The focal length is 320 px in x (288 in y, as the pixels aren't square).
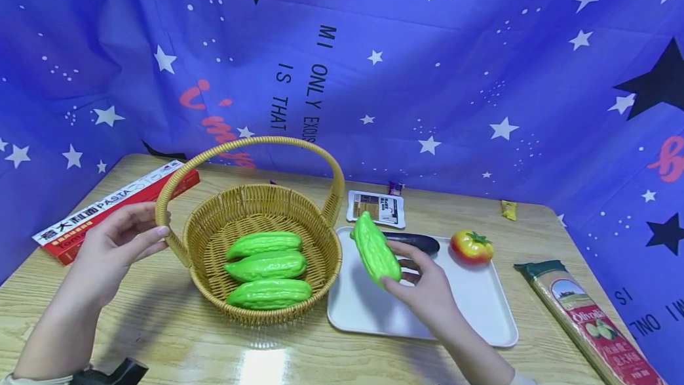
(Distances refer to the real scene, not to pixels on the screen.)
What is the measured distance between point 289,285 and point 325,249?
11.1 cm

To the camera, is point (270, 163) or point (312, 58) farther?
point (270, 163)

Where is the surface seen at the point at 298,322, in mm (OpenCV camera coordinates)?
(-67, 221, 489)

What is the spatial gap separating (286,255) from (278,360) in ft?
6.947

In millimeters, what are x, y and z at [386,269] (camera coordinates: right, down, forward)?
(60, 115, 433)

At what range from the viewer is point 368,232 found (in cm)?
46.1

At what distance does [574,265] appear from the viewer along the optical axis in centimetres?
66.0

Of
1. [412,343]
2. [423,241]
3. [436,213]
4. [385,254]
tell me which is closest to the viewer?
[385,254]

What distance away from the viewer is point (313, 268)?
0.560 metres

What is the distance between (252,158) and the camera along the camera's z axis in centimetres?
69.9

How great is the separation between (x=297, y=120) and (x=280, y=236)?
0.746 ft

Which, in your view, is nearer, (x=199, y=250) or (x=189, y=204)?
(x=199, y=250)

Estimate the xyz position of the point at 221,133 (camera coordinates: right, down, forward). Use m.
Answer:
(-0.229, -0.124, 0.605)

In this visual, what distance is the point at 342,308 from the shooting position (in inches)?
19.93

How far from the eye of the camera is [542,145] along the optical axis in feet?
2.137

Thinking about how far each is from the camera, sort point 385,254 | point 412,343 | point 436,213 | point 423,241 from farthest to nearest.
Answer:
1. point 436,213
2. point 423,241
3. point 412,343
4. point 385,254

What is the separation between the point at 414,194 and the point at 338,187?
32.1cm

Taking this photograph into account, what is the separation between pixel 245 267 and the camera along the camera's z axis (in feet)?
1.605

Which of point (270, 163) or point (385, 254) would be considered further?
point (270, 163)

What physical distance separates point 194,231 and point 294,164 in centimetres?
27.0

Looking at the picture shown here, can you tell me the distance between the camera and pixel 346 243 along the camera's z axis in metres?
0.596

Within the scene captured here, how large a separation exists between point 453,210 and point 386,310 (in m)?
0.318

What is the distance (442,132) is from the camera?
2.068 ft
